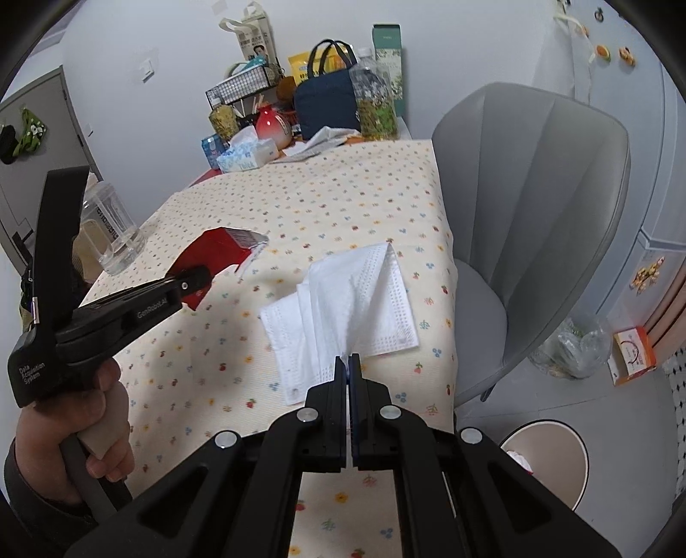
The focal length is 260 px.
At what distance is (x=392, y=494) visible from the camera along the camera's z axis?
0.376ft

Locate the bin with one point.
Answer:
[547,455]

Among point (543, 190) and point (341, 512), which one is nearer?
point (341, 512)

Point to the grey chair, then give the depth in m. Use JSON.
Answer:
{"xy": [536, 215], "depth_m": 0.372}

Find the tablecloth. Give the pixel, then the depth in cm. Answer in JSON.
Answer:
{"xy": [300, 202], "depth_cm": 36.4}

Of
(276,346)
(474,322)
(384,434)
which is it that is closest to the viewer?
(384,434)

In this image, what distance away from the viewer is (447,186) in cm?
54.5

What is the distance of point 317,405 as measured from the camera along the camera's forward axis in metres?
0.087

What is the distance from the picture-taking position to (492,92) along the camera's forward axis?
37.6cm

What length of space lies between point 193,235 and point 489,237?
0.602 meters

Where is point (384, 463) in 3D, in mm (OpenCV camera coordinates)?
(12, 50, 66)

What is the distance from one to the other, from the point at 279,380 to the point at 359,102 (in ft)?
1.846

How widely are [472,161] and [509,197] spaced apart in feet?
0.388

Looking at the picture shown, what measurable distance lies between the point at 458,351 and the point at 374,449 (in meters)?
0.460

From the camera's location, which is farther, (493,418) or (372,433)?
(493,418)

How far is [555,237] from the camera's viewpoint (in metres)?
0.318

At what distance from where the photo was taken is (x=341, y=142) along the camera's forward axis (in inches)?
21.62

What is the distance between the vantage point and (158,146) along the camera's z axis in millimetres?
941

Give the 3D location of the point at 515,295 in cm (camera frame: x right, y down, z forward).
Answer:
(35.7, 0.1, 46.2)

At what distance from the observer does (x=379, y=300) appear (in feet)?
0.530
